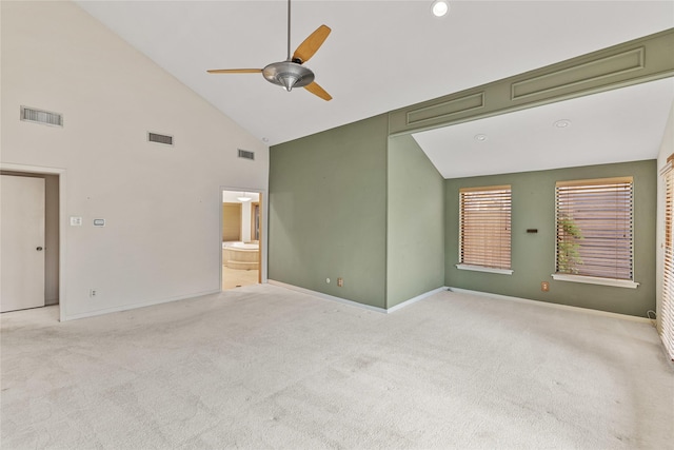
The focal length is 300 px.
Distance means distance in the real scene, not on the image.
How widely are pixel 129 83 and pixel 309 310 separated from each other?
4.36 metres

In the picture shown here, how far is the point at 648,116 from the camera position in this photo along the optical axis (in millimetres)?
3361

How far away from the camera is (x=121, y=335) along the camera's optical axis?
11.6ft

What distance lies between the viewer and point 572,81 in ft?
9.68

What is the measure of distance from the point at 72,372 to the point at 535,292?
240 inches

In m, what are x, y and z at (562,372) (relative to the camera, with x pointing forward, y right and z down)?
(2.74, 2.05, 1.34)

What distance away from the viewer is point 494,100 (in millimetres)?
3469

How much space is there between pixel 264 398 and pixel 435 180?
4.67 m

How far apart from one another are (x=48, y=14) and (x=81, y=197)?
2.36 meters

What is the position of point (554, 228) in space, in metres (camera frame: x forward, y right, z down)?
(4.84, 3.49, 0.05)

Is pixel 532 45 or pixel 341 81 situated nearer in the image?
pixel 532 45

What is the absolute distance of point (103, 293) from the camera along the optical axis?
438 cm

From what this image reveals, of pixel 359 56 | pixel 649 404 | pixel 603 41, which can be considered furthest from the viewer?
pixel 359 56

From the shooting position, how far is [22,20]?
3.73 m

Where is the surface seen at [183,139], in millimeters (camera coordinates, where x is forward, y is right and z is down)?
(5133, -2605, -1450)

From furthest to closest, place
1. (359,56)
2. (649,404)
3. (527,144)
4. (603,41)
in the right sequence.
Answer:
1. (527,144)
2. (359,56)
3. (603,41)
4. (649,404)

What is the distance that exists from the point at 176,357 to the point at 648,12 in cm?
505

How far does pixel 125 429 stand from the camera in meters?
1.97

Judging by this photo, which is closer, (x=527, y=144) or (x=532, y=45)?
(x=532, y=45)

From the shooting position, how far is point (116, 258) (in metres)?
4.48

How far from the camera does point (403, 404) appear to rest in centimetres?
226

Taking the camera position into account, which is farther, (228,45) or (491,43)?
(228,45)

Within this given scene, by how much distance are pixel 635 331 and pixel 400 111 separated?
410 cm
